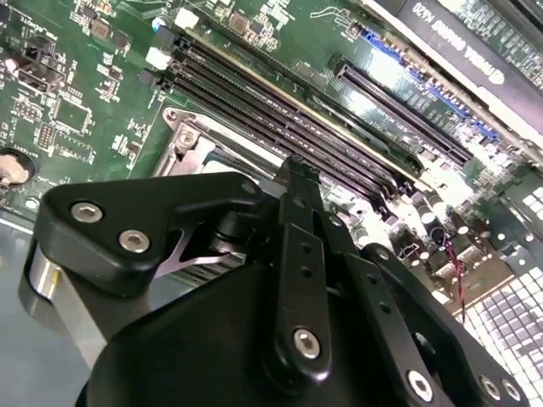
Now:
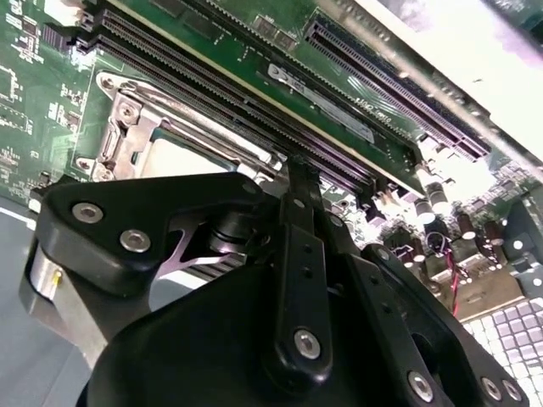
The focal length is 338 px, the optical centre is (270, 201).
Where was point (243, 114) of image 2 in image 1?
[283, 137]
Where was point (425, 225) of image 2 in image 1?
[427, 225]
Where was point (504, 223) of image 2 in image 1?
[487, 221]
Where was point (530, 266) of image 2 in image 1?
[514, 249]
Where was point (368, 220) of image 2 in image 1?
[384, 220]
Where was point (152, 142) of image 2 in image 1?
[204, 164]
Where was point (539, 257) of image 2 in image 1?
[519, 241]
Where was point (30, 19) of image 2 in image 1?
[116, 68]
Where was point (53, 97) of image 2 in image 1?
[120, 130]
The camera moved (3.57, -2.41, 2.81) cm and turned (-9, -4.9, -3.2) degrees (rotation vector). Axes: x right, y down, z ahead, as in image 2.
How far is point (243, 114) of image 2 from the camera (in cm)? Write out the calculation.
Match in image 1: (283, 137)
Lens distortion: small
With the camera's turn undone = (283, 137) rotated by (9, 4.9, 3.2) degrees = (319, 81)
Parallax in x = 319 - 243 = 76 px
Pixels from centre = 319 - 270 = 49 px
Depth = (focal length * move right - pixels from centre * move ahead) / parallax = (338 * 3.57 - 49 * 2.81) / 76 = (1206.66 - 137.69) / 76 = 1068.97 / 76 = 14.1 cm
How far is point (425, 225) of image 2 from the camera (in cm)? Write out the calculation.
Match in image 1: (427, 225)
Lens distortion: small
With the camera's turn undone = (427, 225) rotated by (9, 4.9, 3.2) degrees = (463, 182)
Parallax in y = 182 - 225 = -43 px
Pixels from centre = 182 - 201 = -19 px
Depth = (focal length * move down - pixels from centre * move ahead) / parallax = (338 * (-2.41) - (-19) * 2.81) / (-43) = (-814.58 - (-53.39)) / (-43) = -761.19 / (-43) = 17.7 cm
